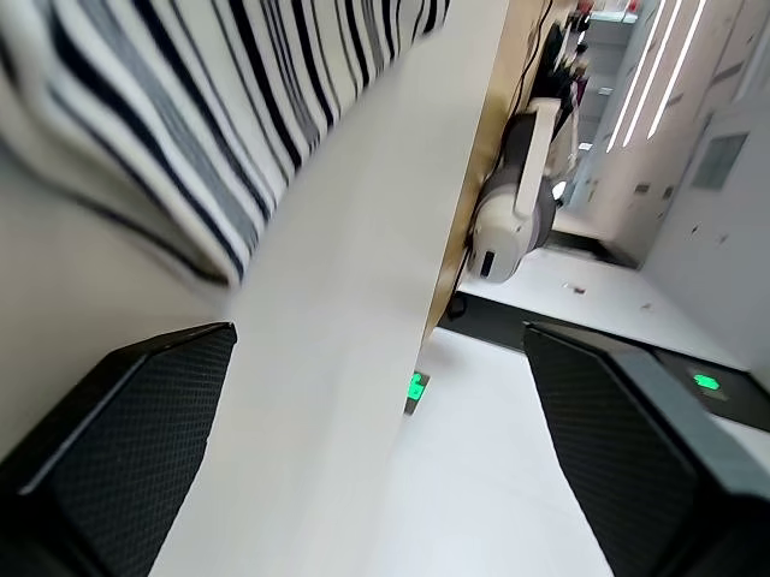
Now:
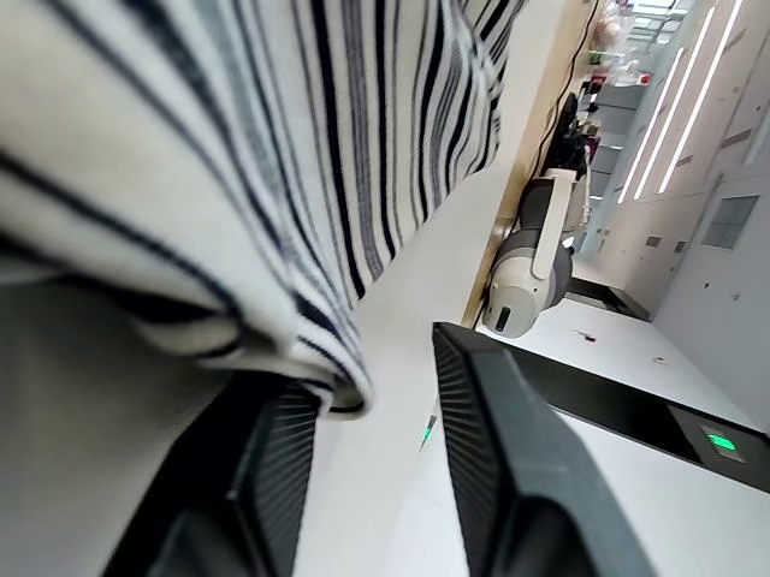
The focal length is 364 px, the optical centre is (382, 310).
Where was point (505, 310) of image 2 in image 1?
[489, 255]
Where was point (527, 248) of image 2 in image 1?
[510, 185]
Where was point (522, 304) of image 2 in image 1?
[505, 246]
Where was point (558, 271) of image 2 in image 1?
[542, 207]
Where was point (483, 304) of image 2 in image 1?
[466, 252]
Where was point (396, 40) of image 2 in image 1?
out of view
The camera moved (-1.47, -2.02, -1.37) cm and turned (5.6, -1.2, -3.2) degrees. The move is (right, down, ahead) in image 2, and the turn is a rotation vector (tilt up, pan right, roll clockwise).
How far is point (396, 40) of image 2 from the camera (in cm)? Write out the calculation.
Same point in image 1: out of view, so can't triangulate
Depth ≈ 8.4 cm
